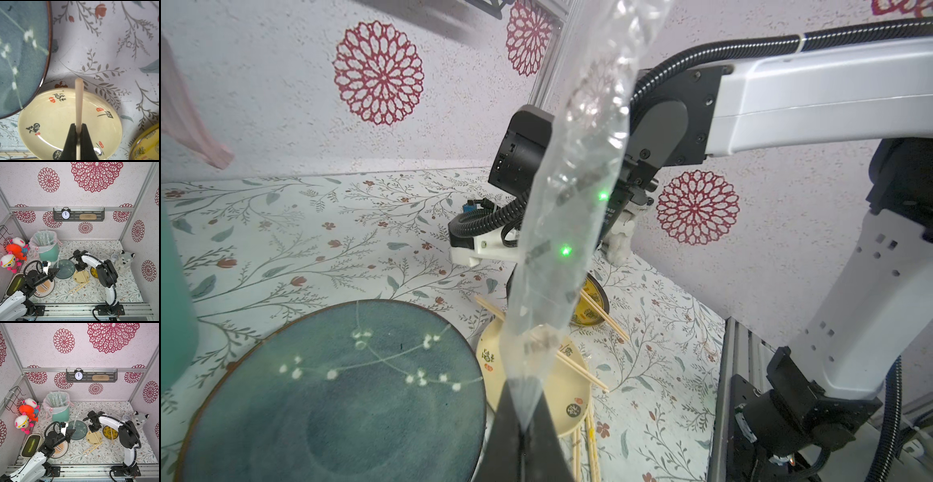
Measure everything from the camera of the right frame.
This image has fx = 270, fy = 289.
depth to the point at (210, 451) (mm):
180
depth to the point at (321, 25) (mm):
414
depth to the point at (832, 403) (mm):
302
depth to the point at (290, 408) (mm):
222
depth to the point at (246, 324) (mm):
267
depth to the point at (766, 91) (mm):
173
